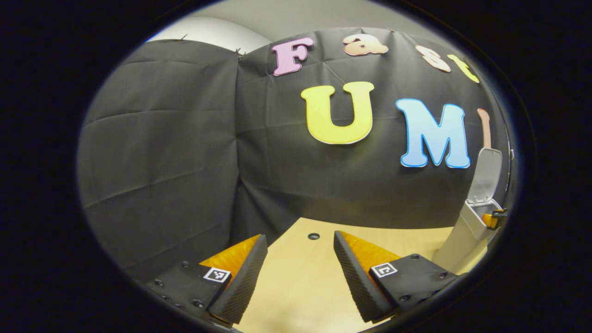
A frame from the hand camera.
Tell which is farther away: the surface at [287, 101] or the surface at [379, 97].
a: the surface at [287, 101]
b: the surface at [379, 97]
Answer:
a
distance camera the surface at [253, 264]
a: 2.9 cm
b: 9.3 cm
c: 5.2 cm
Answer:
b
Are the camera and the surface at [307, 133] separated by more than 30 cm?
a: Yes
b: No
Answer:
a
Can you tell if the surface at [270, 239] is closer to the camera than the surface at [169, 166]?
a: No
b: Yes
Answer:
a
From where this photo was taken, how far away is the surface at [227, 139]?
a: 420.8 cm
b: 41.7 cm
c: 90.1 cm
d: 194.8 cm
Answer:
c
